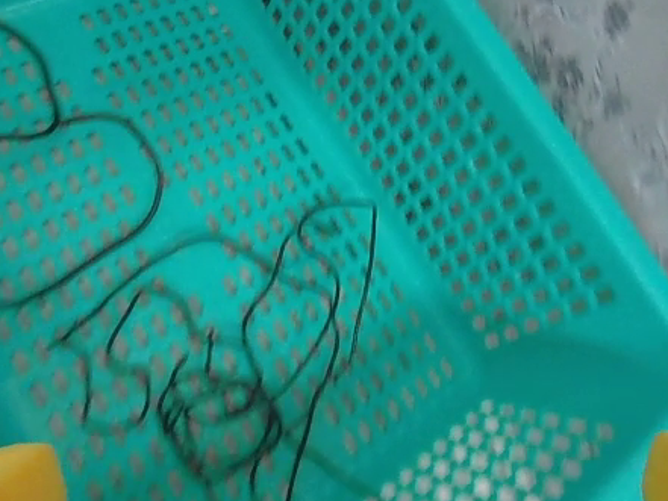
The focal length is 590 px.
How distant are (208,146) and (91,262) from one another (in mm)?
80

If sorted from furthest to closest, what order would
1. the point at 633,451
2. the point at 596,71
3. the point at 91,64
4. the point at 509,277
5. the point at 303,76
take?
the point at 303,76
the point at 91,64
the point at 509,277
the point at 596,71
the point at 633,451

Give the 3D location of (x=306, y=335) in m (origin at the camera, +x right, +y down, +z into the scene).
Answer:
(-0.013, 0.040, 0.282)

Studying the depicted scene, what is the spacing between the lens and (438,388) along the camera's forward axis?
0.963ft

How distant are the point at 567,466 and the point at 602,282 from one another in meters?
0.07

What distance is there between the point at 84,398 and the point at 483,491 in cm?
16.4

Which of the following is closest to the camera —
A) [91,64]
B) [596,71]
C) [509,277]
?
[596,71]

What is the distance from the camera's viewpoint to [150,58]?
0.986 feet

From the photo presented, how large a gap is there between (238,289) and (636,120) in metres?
0.18

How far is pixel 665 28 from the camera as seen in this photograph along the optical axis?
7.68 inches

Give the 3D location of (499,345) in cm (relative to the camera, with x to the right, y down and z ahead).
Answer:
(8.1, 4.7, 28.7)

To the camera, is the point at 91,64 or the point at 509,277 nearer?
the point at 509,277

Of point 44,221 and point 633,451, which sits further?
point 44,221

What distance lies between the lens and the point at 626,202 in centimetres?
23.3

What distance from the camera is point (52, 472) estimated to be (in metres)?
0.09

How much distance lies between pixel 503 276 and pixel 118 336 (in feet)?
0.57

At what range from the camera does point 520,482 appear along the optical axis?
0.22 m

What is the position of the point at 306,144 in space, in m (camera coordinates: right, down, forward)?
(-0.014, -0.056, 0.311)

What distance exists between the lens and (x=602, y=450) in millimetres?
207

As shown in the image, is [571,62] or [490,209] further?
[490,209]

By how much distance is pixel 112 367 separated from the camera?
0.25m

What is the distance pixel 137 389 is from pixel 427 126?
172 millimetres

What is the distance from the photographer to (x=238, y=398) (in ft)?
0.87
